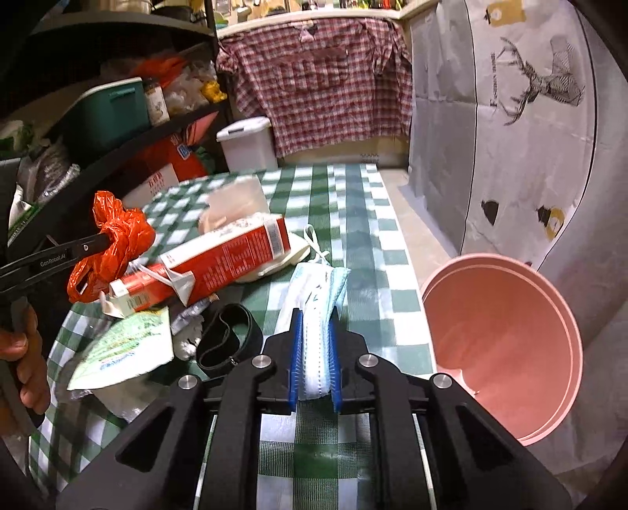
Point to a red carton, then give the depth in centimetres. (224,263), 19.7 cm
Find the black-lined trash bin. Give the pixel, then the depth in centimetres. no black-lined trash bin in this image
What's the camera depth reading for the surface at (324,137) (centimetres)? 100.0 cm
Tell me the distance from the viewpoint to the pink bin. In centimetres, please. 29.9 cm
